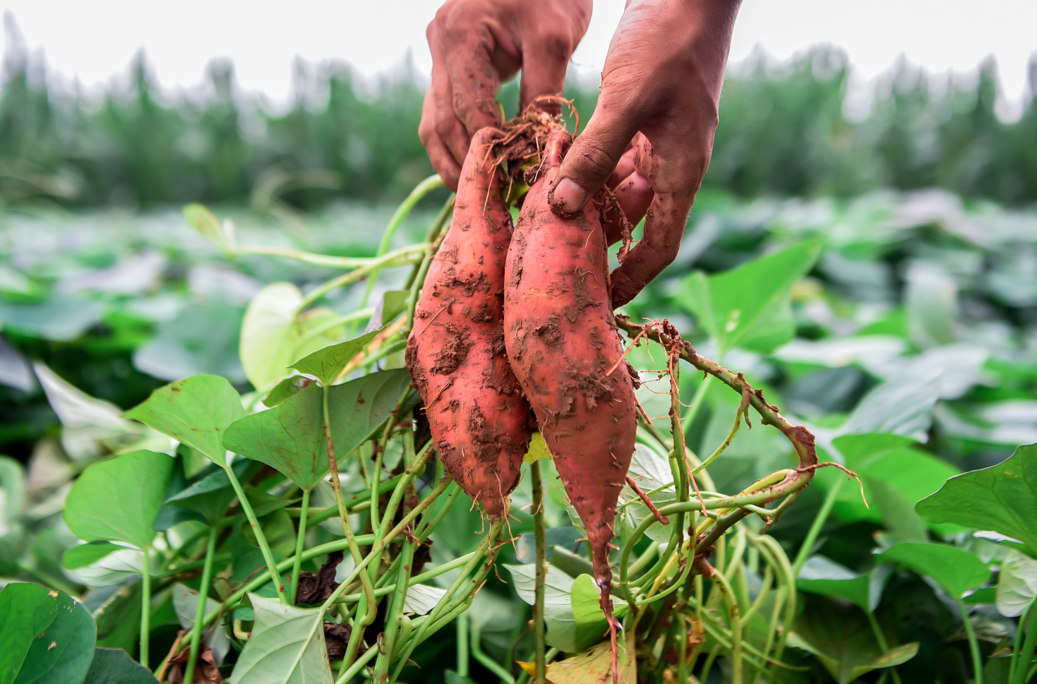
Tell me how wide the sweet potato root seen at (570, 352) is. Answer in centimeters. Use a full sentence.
The estimated width of the sweet potato root seen at (570, 352) is 5.2 cm.
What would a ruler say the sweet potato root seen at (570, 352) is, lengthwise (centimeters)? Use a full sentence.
The actual length of the sweet potato root seen at (570, 352) is close to 23.4 cm.
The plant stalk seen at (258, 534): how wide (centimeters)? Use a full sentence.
The width across the plant stalk seen at (258, 534) works out to 0.4 cm.
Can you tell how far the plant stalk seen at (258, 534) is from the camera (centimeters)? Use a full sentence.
The plant stalk seen at (258, 534) has a depth from the camera of 36.7 cm.
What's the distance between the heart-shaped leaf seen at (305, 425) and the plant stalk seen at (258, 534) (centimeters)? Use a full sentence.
A string stretched from the heart-shaped leaf seen at (305, 425) to the plant stalk seen at (258, 534) would measure 6.1 cm.
